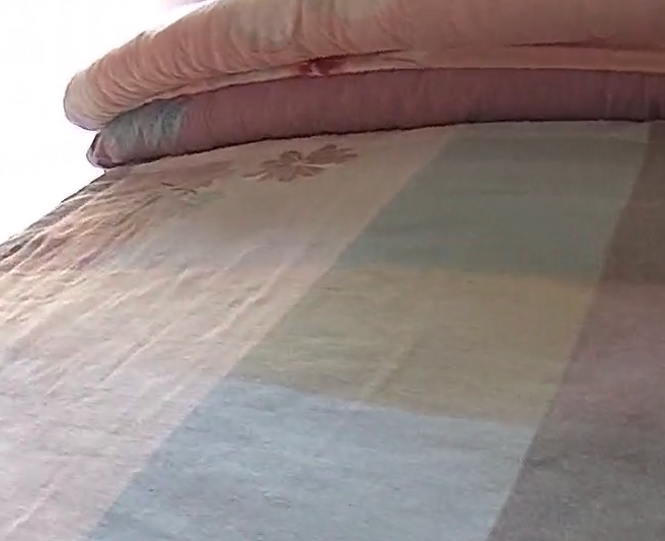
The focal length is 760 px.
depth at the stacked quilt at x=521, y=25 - 616 millimeters
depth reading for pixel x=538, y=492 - 281 millimeters
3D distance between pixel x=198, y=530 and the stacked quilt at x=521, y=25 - 499 millimeters
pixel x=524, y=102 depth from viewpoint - 668 millimeters
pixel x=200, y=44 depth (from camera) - 793 millimeters
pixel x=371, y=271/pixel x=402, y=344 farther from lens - Pixel x=371, y=271
